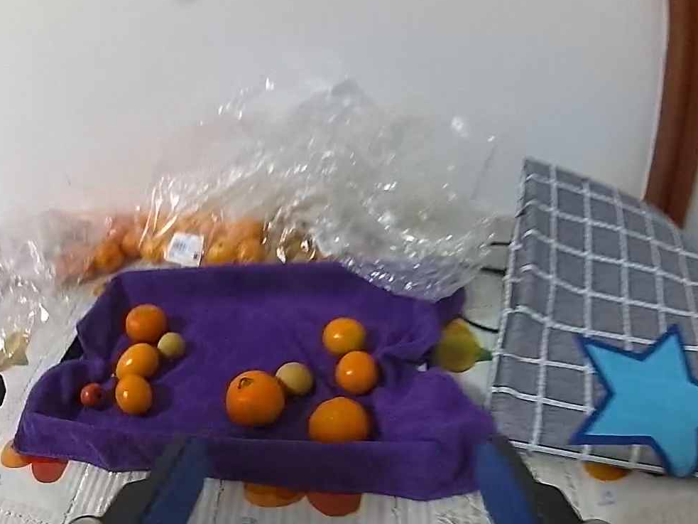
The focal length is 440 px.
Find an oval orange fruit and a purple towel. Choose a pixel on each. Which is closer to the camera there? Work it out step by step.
Oval orange fruit: at (255, 401), depth ≈ 30.4 cm
Purple towel: at (240, 318), depth ≈ 42.1 cm
Compare the depths: 30.4 < 42.1
Answer: oval orange fruit
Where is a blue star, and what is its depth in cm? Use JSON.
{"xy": [654, 401], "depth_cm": 27.6}
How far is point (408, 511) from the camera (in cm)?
26.7
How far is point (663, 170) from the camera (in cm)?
46.6
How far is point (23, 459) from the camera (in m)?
0.30
